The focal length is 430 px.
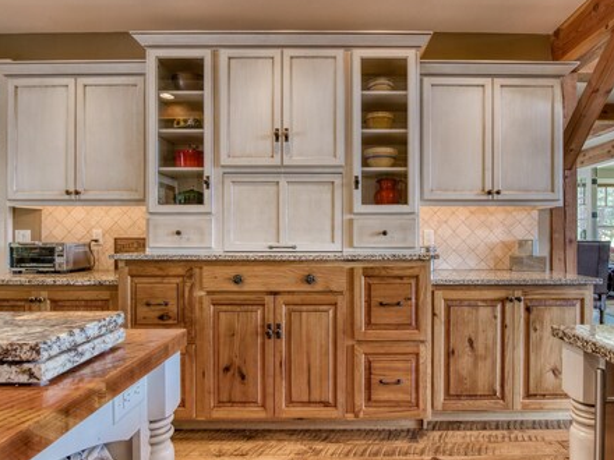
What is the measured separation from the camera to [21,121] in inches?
120

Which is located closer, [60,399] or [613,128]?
[60,399]

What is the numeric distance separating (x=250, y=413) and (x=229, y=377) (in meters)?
0.25

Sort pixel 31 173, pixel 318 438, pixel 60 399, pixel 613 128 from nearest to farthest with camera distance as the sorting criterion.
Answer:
pixel 60 399, pixel 318 438, pixel 31 173, pixel 613 128

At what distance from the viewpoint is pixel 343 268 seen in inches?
101

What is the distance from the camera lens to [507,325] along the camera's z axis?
259 centimetres

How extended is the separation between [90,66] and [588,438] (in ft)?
11.0

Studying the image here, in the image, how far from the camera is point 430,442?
96.5 inches

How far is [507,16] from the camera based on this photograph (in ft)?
9.60

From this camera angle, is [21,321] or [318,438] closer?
[21,321]

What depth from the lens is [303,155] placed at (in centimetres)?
274

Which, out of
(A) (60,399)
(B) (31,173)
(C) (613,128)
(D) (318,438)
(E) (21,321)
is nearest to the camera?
(A) (60,399)

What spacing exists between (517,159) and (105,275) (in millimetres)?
2925

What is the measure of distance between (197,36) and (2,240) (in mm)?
2023

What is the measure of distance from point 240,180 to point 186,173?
15.9 inches

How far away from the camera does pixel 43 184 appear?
3.07 meters

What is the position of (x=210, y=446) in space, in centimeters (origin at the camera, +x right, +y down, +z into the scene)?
(-56, 126, 250)

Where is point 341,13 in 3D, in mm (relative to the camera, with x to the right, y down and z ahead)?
(242, -1496, 2972)

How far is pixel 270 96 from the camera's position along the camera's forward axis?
2.75 metres

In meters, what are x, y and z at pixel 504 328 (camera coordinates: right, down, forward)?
(1.24, 0.62, 2.60)

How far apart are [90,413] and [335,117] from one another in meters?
2.30

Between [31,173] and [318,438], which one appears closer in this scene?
[318,438]

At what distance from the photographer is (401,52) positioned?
2720 mm
